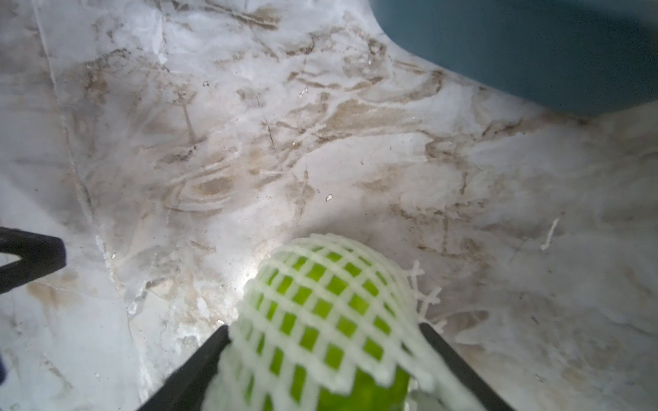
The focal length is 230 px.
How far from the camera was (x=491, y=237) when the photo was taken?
11.9cm

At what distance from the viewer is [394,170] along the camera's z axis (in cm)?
12.7

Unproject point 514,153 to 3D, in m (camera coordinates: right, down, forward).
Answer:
(0.092, -0.024, 0.117)

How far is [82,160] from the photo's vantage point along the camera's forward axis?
0.16 m

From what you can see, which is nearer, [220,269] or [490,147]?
[490,147]

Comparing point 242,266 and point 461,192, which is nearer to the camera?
point 461,192

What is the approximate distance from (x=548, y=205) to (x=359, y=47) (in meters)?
0.12

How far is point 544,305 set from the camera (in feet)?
0.38

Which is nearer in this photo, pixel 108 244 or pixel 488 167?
pixel 488 167

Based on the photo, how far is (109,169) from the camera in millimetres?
157

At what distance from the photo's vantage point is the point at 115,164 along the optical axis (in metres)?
0.16

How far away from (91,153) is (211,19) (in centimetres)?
12.1

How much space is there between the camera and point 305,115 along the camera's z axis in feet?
0.44

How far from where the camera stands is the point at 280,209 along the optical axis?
0.451 feet

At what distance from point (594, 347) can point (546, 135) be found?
97 millimetres

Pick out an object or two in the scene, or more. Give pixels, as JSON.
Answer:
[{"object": "foam net", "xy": [320, 285]}]

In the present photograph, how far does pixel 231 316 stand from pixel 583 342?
0.18 meters

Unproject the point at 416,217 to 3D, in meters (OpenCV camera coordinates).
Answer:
(0.047, 0.006, 0.125)
